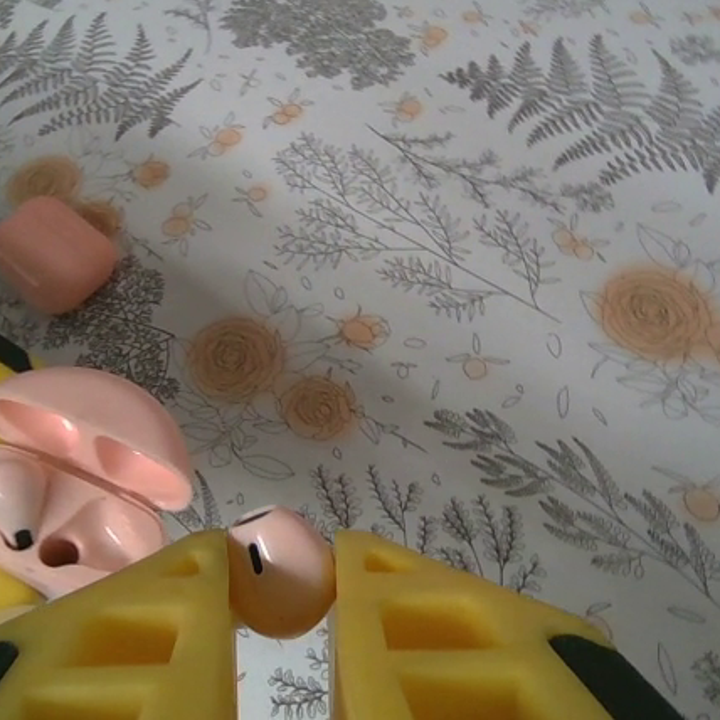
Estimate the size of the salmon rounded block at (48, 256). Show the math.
True span ≈ 4.3 cm
Edges: (16, 289), (85, 220)
Span in the image = √((85 − 16)² + (289 − 220)²) = 98 px
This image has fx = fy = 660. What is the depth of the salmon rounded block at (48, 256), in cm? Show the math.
Depth = focal length × true span ÷ span in the image = 660 × 4.3 ÷ 98 = 29.0 cm
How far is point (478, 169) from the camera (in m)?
0.314
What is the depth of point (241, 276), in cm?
29.7
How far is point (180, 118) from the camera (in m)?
0.353
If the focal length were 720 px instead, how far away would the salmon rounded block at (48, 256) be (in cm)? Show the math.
Depth = focal length × true span ÷ span in the image = 720 × 4.3 ÷ 98 = 31.6 cm
